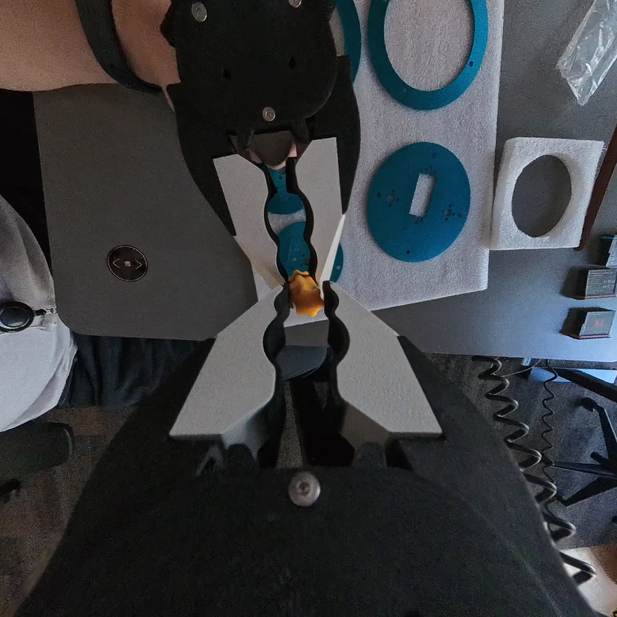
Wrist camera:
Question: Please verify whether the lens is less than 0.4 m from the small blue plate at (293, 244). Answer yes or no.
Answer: yes

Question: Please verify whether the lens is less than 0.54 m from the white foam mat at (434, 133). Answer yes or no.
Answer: yes

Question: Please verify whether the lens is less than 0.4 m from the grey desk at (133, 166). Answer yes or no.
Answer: yes

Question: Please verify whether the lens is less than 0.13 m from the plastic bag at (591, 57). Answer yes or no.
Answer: no

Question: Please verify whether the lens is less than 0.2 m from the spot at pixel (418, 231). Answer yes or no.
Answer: no

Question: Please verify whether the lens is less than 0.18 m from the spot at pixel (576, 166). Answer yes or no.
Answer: no

